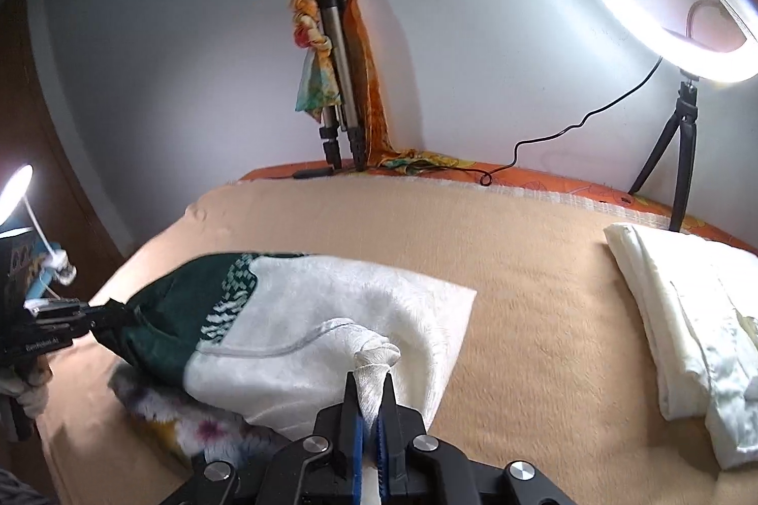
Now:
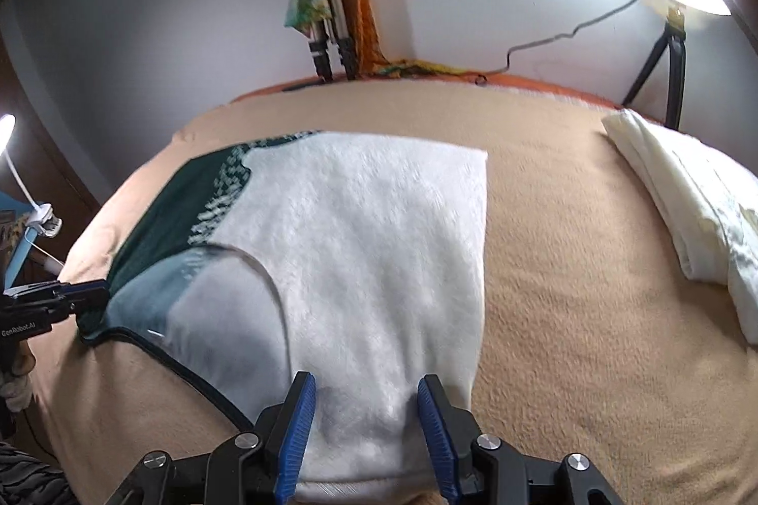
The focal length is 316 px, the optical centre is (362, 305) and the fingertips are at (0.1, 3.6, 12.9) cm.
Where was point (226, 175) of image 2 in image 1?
[234, 279]
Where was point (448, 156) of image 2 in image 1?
[437, 291]
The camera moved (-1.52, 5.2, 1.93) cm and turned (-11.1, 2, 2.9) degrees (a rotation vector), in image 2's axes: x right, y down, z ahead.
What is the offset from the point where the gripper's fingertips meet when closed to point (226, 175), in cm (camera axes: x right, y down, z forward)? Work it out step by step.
Match in image 1: (234, 279)
Lens distortion: too large to triangulate
Estimated depth ≈ 22.5 cm
Right of the camera ≈ -11.1 cm
Down from the camera ≈ -10.6 cm
From the fingertips = (right, down, depth) − fingertips = (-11.1, -10.6, 22.5) − (0.1, 3.6, 12.9) = (-11.2, -14.2, 9.6) cm
Would closing now pinch that exact spot? no
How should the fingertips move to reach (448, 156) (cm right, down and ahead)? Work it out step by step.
Match in image 1: (437, 291)
Lens distortion: too large to triangulate
Estimated depth ≈ 17.9 cm
Right of the camera ≈ 5.4 cm
Down from the camera ≈ -9.5 cm
From the fingertips = (right, down, depth) − fingertips = (5.4, -9.5, 17.9) − (0.1, 3.6, 12.9) = (5.3, -13.1, 5.0) cm
Would closing now pinch that exact spot? no
